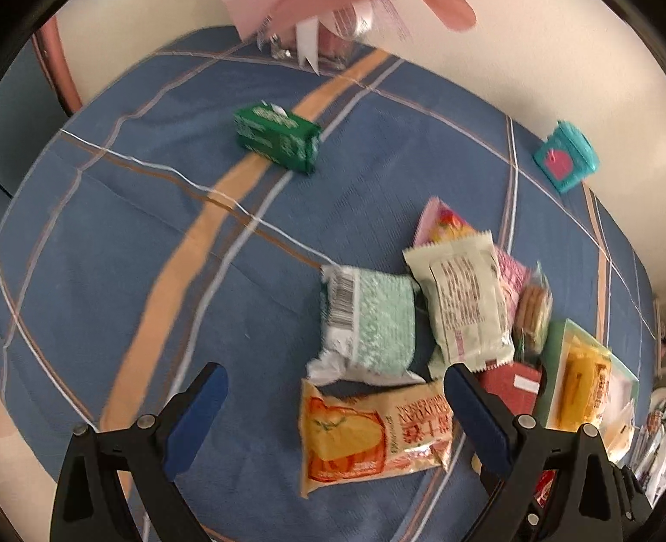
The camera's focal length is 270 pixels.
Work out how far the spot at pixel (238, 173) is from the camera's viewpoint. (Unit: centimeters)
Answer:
Depth: 19.5 cm.
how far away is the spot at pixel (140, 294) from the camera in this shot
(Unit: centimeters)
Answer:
15.2 cm.
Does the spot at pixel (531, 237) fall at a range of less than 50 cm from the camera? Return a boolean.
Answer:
True
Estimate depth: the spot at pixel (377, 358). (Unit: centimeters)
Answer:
Roughly 13.2 cm from the viewpoint.
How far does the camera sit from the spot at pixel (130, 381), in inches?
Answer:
5.1 in.
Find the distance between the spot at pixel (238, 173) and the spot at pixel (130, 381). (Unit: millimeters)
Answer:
Roughly 177 mm.
